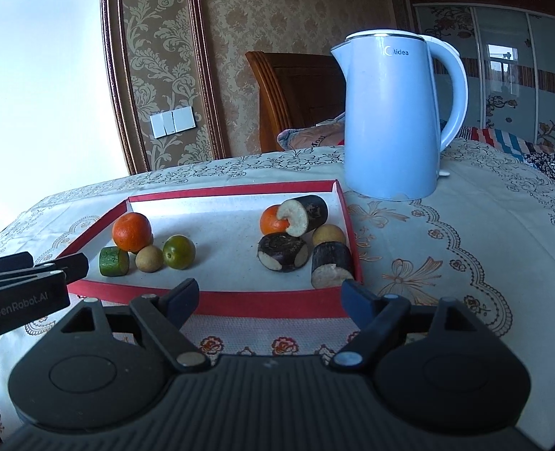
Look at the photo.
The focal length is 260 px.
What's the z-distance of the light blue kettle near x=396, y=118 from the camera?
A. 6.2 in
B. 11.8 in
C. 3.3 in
B.
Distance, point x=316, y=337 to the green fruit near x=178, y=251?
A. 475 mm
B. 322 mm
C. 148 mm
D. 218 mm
C.
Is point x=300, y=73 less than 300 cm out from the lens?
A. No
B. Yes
B.
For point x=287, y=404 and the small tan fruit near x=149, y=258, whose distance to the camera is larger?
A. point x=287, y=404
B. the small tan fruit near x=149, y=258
B.
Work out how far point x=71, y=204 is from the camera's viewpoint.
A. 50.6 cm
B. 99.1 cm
A.
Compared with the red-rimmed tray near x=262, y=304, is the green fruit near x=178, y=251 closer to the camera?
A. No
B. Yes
A.
